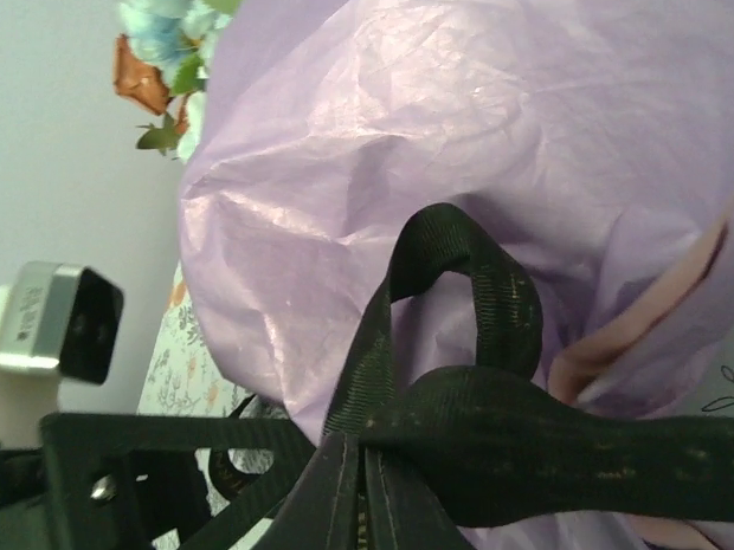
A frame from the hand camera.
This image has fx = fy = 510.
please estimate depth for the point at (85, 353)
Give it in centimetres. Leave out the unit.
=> 19.3
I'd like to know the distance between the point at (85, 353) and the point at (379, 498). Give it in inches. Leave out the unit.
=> 6.5
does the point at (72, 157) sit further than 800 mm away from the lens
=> nope
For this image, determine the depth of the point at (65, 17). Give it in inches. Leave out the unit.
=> 20.3
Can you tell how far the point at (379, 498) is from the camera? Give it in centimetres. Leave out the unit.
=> 6.8
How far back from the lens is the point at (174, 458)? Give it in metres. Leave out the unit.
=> 0.164
